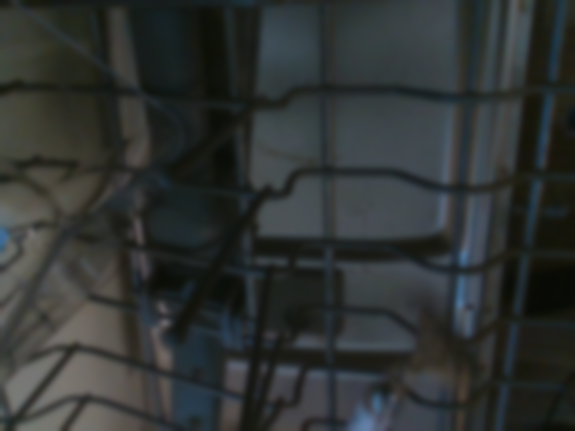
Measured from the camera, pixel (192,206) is 221 mm away.
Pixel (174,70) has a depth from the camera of 198 mm.
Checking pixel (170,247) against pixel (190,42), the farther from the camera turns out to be pixel (170,247).
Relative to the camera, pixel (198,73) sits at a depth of 201 mm.
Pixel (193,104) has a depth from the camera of 193 mm.
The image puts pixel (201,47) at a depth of 206 mm.
